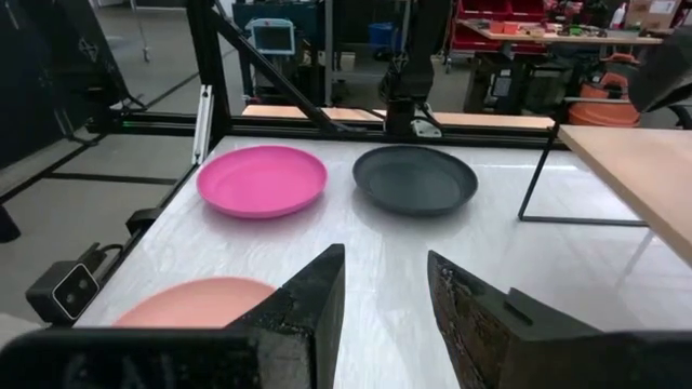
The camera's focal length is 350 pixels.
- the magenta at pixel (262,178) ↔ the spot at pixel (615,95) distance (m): 2.46
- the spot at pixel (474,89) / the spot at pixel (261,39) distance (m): 1.61
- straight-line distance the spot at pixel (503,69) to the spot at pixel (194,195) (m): 2.39
